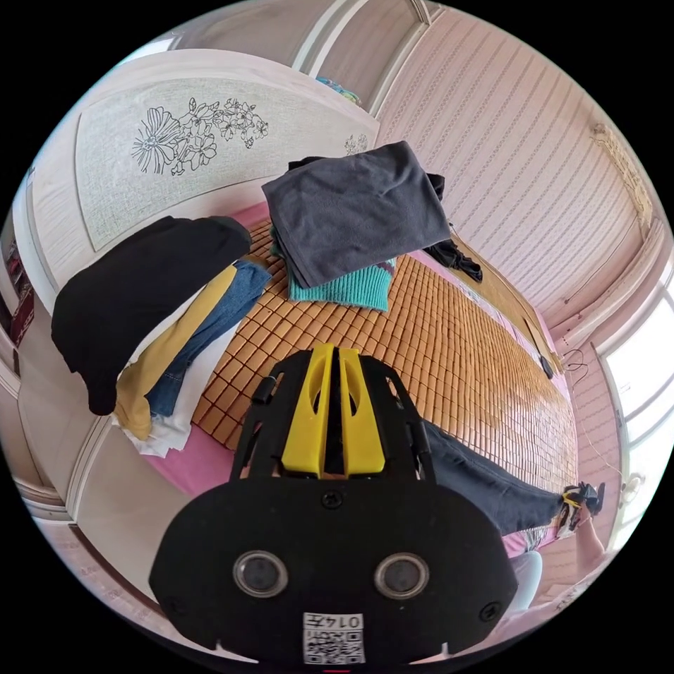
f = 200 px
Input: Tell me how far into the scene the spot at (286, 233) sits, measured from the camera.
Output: 34.9 centimeters.
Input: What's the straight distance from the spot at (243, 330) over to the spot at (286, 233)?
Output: 20.3 centimeters.
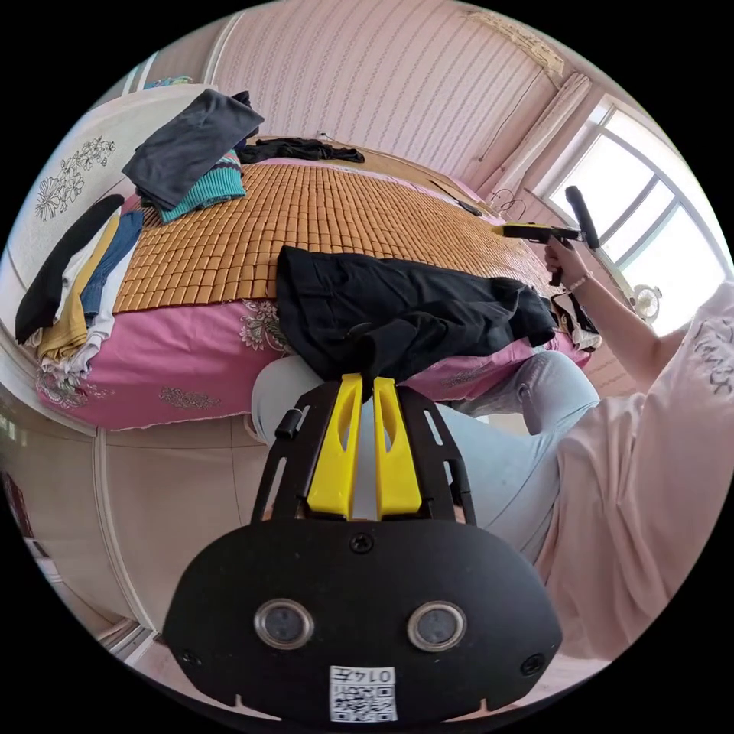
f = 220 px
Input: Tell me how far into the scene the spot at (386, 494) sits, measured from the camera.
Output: 6.4 centimeters.
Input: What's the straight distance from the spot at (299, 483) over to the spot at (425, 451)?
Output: 4.8 centimeters.
